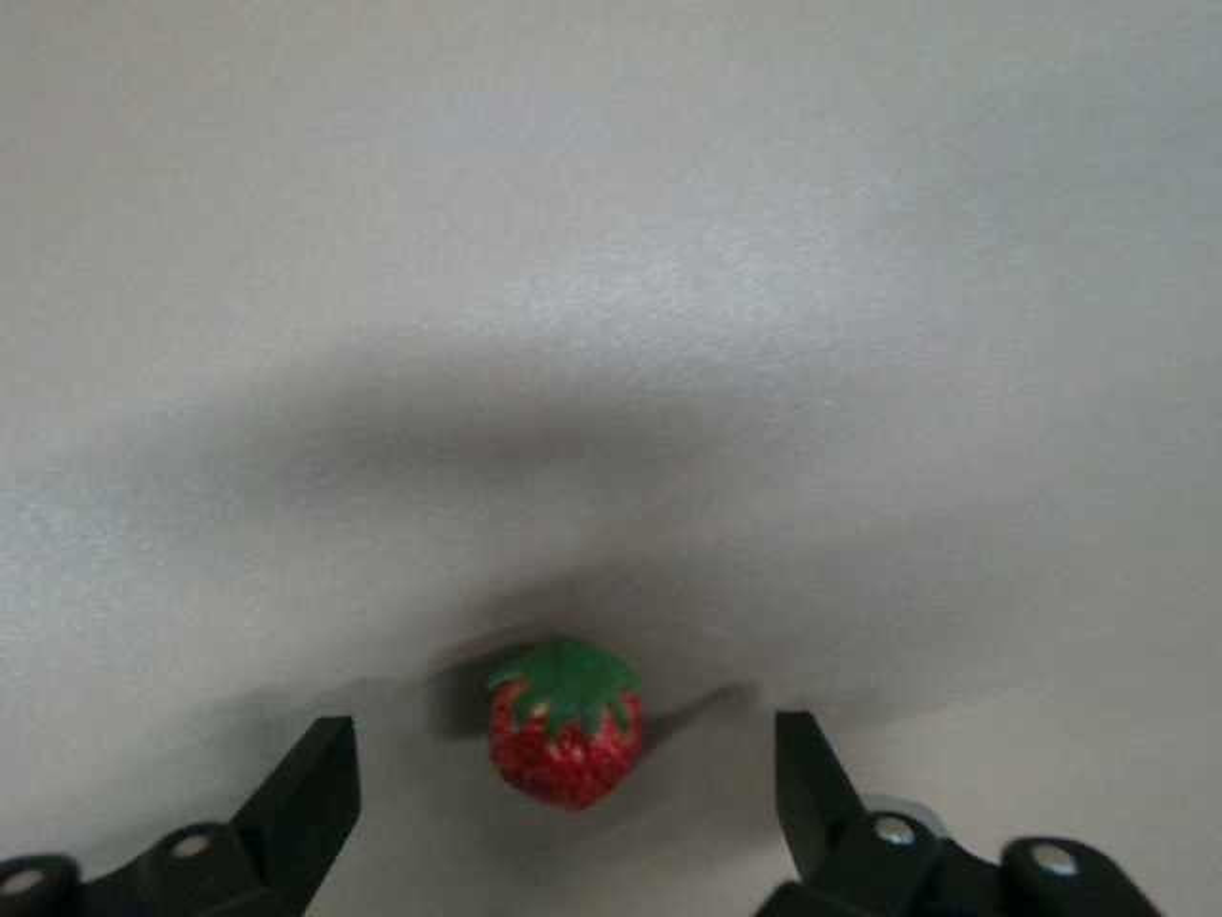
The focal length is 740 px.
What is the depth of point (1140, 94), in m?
0.15
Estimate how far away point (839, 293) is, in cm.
15.1
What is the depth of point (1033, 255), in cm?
15.1
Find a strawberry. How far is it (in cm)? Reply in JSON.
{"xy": [566, 707], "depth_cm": 14.2}
